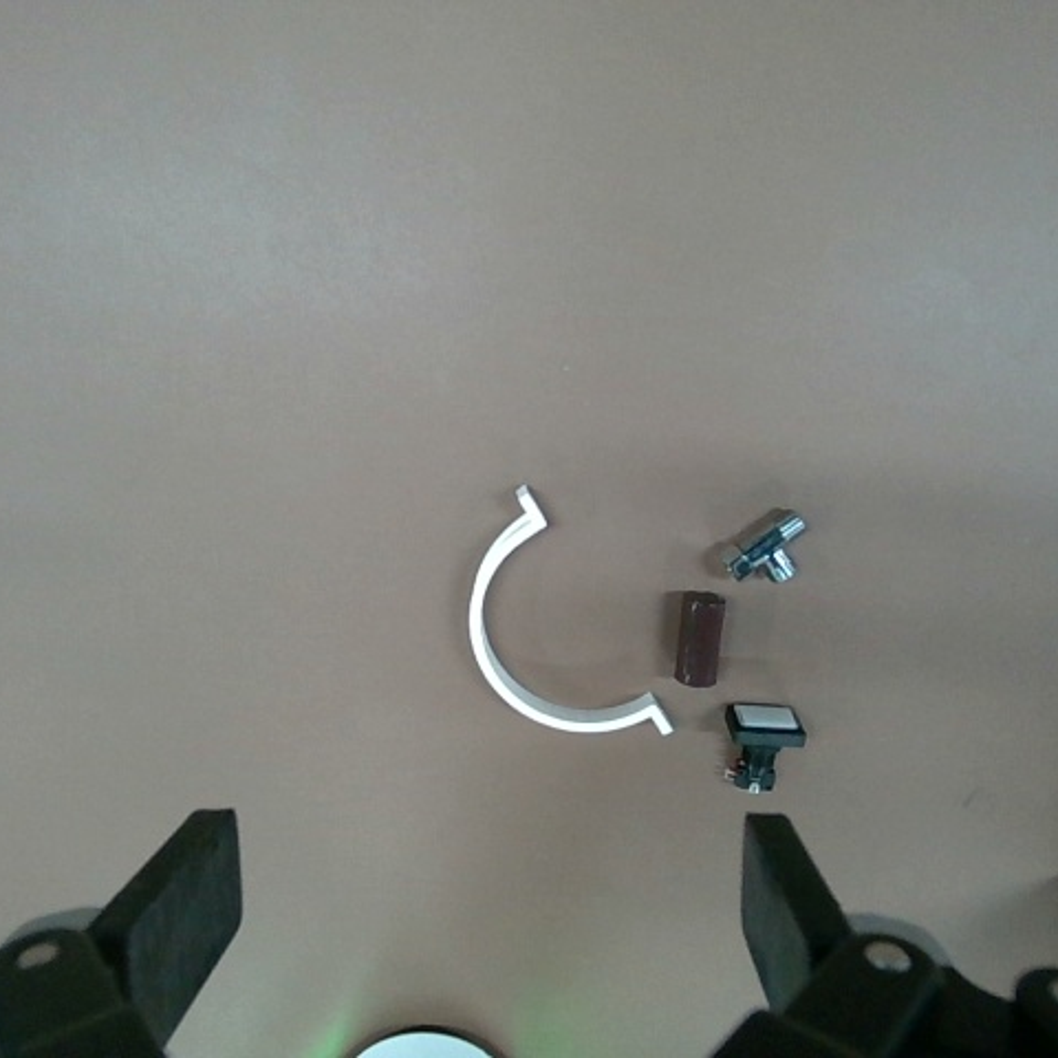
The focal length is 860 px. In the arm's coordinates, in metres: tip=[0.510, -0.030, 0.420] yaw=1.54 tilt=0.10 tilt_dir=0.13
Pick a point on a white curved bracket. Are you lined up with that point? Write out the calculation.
White curved bracket: at (530, 523)
Spot straight below the gripper: (518, 515)
Offset right in the picture ≈ 0.007 m
Offset up in the picture ≈ -0.005 m
Picture right, in the arm's axes = (cos(yaw), sin(yaw)) = (cos(1.54), sin(1.54)) = (0.031, 1.000)
Picture up, in the arm's axes = (-sin(yaw), cos(yaw)) = (-1.000, 0.031)
Move = offset right × picture right + offset up × picture up = 0.007 × (0.031, 1.000) + (-0.005) × (-1.000, 0.031) = (0.005, 0.007) m
Target = tip + move = (0.510, -0.030) + (0.005, 0.007) = (0.515, -0.023) m
Length of the move = √(0.005² + 0.007²) = 0.009 m
Lined up (within 0.02 m)? 0.009 < 0.02, so yes
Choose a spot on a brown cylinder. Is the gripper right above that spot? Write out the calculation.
Brown cylinder: at (702, 607)
Spot straight below the gripper: (518, 515)
Offset right in the picture ≈ 0.122 m
Offset up in the picture ≈ -0.064 m
Picture right, in the arm's axes = (cos(yaw), sin(yaw)) = (cos(1.54), sin(1.54)) = (0.031, 1.000)
Picture up, in the arm's axes = (-sin(yaw), cos(yaw)) = (-1.000, 0.031)
Move = offset right × picture right + offset up × picture up = 0.122 × (0.031, 1.000) + (-0.064) × (-1.000, 0.031) = (0.068, 0.120) m
Target = tip + move = (0.510, -0.030) + (0.068, 0.120) = (0.578, 0.090) m
Length of the move = √(0.068² + 0.120²) = 0.138 m
Lined up (within 0.02 m)? 0.138 ≥ 0.02, so no
